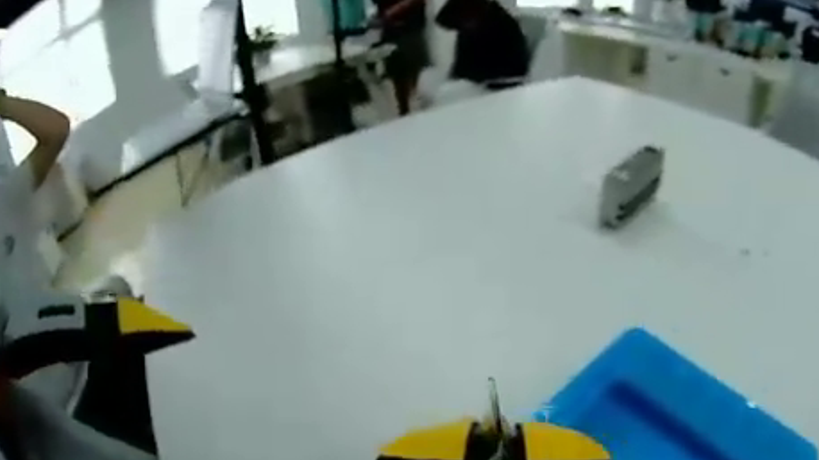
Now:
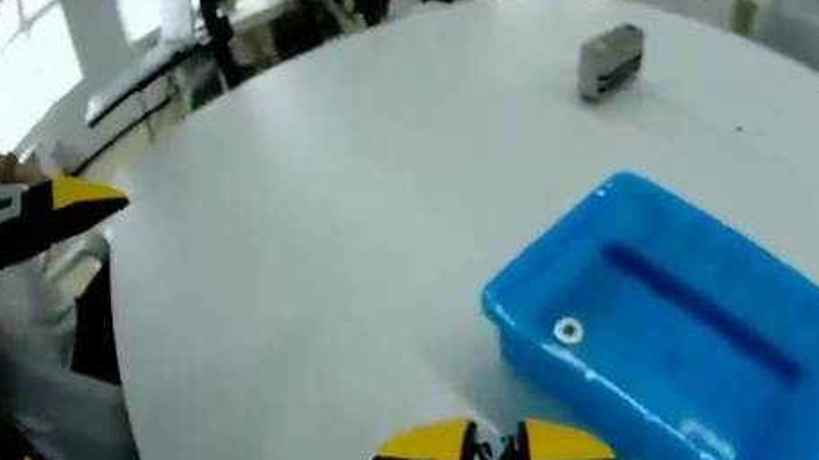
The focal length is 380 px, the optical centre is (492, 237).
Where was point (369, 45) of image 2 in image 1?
[398, 136]
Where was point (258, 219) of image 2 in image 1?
[295, 323]
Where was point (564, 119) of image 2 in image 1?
[581, 245]
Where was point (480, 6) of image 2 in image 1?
[506, 103]
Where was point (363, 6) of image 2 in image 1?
[394, 73]
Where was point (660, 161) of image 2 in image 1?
[669, 294]
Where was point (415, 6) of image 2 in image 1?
[444, 84]
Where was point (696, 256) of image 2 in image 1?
[689, 400]
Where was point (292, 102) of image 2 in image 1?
[325, 196]
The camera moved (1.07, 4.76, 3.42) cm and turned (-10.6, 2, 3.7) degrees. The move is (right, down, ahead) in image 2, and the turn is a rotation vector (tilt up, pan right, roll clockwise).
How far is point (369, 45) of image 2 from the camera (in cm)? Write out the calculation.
In image 1: (398, 136)
Lens distortion: too large to triangulate
Depth ≈ 56.7 cm
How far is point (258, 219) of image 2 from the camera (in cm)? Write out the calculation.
In image 1: (295, 323)
Lens distortion: too large to triangulate
Depth ≈ 27.4 cm
